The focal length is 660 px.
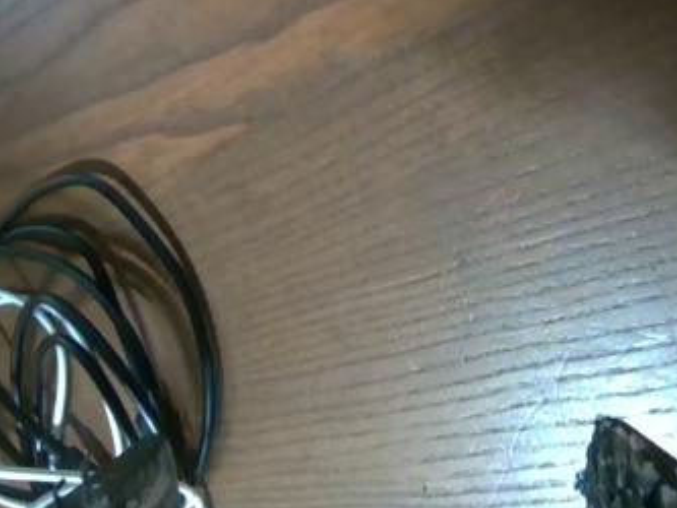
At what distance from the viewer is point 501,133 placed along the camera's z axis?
15.8cm

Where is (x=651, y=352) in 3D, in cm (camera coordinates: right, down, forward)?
(7.3, 2.3, 15.0)

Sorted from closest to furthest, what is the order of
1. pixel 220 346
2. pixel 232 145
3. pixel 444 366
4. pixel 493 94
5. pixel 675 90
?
pixel 675 90, pixel 493 94, pixel 444 366, pixel 232 145, pixel 220 346

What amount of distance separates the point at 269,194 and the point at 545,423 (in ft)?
0.33

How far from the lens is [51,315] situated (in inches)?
9.89

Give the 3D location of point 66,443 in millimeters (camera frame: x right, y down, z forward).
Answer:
(-110, 77, 272)

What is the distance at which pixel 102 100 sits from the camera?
22.6cm

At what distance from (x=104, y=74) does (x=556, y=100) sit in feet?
0.49

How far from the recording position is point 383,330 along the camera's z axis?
0.614 ft

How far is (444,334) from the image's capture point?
0.581 ft

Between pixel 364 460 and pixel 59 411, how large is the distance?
13.5 cm

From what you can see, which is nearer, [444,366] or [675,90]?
[675,90]

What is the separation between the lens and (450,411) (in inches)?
7.14

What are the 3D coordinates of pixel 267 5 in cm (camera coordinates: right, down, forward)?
(-2.0, -6.9, 18.4)

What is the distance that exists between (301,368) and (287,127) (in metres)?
0.07

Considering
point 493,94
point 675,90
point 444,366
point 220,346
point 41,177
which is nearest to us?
point 675,90

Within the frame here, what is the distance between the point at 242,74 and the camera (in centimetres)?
19.4

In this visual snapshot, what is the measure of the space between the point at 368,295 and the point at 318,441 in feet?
0.18

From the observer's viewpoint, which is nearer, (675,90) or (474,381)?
(675,90)

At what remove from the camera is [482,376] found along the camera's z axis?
17.4 cm

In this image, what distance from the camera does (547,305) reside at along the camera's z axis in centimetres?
16.0
